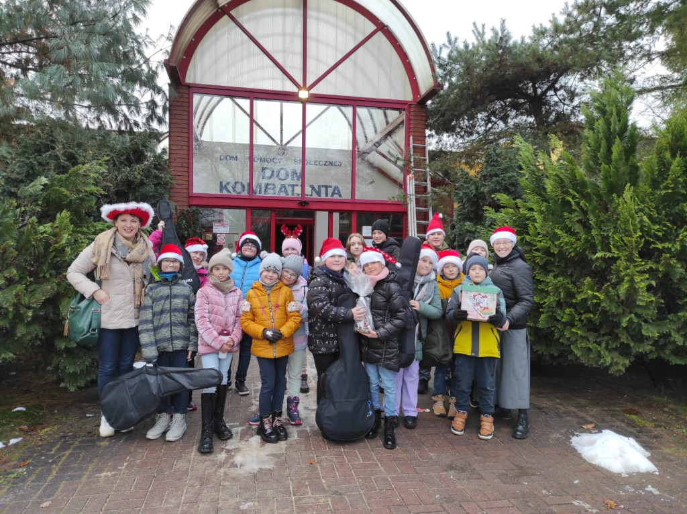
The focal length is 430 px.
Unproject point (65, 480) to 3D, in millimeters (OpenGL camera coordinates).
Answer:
(-1936, -1553, -3027)

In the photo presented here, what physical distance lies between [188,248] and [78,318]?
151 cm

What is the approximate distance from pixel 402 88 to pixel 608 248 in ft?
22.7

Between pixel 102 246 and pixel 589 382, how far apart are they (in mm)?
5689

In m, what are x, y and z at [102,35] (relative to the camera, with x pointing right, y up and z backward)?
(-3.87, 3.56, -7.00)

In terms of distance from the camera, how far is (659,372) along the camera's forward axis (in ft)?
17.2

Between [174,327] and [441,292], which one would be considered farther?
[441,292]

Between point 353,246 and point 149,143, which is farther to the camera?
point 149,143

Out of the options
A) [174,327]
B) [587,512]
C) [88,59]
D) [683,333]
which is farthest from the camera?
[88,59]

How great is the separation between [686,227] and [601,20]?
21.0 feet

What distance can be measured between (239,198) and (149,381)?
6088mm

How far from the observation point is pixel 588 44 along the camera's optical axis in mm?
8523

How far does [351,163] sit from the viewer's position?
9.72 metres

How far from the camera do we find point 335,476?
3.13 metres

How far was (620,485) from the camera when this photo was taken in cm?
311

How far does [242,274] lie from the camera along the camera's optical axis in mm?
4539

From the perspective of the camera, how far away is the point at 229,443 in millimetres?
3605

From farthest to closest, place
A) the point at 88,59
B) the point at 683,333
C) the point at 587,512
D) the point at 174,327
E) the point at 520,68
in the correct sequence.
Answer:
the point at 520,68
the point at 88,59
the point at 683,333
the point at 174,327
the point at 587,512

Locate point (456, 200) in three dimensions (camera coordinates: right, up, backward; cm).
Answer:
(186, 93, -716)

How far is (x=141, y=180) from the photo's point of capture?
703cm

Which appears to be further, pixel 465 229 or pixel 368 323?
pixel 465 229

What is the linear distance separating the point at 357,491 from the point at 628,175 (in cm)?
407

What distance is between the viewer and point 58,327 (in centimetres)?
394
